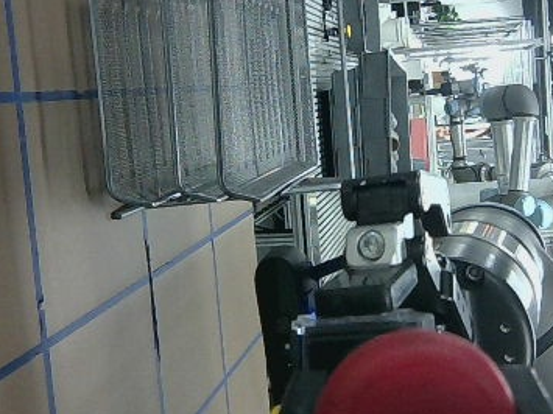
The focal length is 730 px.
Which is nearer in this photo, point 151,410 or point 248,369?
point 151,410

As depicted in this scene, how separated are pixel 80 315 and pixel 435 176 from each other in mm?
576

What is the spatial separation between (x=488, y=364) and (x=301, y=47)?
92.2 cm

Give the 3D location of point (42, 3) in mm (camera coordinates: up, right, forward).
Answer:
(200, -228, 729)

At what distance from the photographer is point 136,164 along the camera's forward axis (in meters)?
0.85

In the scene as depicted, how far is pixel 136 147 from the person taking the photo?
2.774ft

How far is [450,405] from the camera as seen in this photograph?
0.12m

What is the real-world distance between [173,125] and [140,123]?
46 millimetres

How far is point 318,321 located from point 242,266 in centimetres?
97.6

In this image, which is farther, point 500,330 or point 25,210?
point 25,210

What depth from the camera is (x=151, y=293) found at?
0.94 meters

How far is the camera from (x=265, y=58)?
91.4 cm

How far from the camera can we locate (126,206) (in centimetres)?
85.7

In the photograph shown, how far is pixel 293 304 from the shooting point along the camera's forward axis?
12.65 inches

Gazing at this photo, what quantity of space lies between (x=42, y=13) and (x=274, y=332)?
521 millimetres

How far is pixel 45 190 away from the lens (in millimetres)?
730

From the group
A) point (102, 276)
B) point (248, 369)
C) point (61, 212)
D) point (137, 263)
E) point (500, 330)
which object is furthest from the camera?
point (248, 369)

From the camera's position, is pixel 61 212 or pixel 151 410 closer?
pixel 61 212

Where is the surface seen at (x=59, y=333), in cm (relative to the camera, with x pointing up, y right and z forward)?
(-12.2, -20.8, 74.7)

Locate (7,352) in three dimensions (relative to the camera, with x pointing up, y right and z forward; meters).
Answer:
(-0.123, -0.228, 0.665)

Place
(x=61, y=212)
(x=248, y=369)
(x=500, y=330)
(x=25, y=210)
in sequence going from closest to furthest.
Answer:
(x=500, y=330) < (x=25, y=210) < (x=61, y=212) < (x=248, y=369)

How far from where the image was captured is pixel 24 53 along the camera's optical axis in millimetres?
699
